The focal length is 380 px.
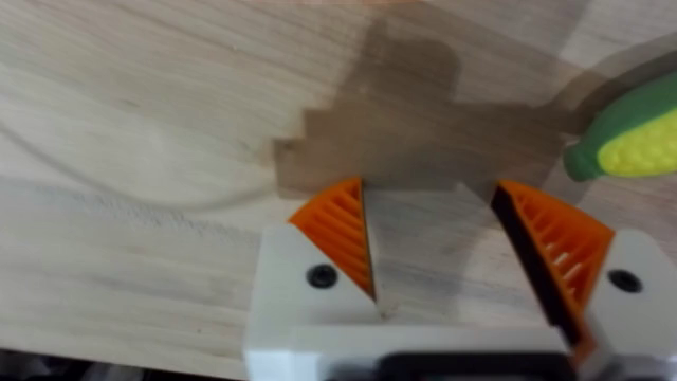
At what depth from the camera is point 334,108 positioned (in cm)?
15.1

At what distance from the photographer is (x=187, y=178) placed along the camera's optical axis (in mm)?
172

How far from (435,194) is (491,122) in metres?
0.040

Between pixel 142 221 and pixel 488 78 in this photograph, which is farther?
pixel 142 221

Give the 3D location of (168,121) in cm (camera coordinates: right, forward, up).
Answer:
(-6.7, 15.6, 3.0)

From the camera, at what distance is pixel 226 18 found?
0.136 metres

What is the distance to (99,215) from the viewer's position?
0.187 m

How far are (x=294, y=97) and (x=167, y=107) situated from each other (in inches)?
1.99

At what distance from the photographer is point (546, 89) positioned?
0.144 metres

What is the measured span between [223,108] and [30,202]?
4.44 inches

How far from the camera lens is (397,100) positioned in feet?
0.486

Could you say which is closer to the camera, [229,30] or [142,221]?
[229,30]

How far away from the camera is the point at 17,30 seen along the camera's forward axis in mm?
139

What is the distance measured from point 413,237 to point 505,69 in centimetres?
8.7

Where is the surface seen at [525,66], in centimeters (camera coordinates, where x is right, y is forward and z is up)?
(6.8, 13.9, 4.6)

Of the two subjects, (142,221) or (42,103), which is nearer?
(42,103)

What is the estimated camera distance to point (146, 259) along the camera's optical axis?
205 millimetres

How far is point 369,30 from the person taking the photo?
5.27 inches

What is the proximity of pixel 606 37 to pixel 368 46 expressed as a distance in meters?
0.082

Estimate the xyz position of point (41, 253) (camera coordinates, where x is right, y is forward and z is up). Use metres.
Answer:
(-0.156, 0.205, -0.031)

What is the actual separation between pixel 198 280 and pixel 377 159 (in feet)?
0.404
